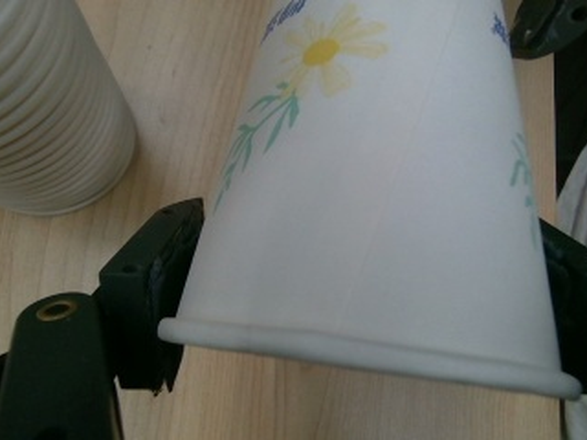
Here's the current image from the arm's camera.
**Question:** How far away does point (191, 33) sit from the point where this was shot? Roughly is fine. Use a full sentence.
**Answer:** Seen from the camera, point (191, 33) lies at a depth of 197 mm.

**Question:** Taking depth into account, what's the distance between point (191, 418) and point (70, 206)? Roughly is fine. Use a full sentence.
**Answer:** The actual distance between point (191, 418) and point (70, 206) is close to 103 mm.

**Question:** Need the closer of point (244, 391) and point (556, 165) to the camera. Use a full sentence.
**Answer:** Weighing point (244, 391) against point (556, 165) for camera distance, the nearer is point (244, 391).

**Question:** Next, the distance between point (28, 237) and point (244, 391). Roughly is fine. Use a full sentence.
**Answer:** The estimated distance from point (244, 391) to point (28, 237) is 113 mm.

